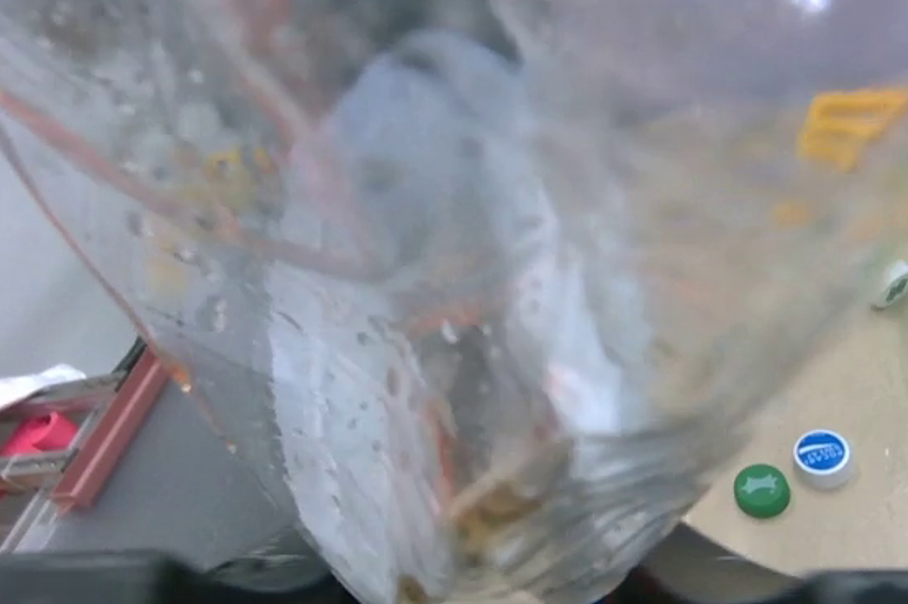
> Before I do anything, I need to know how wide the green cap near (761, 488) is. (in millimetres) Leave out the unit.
29
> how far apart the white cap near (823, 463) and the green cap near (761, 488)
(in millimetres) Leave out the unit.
36
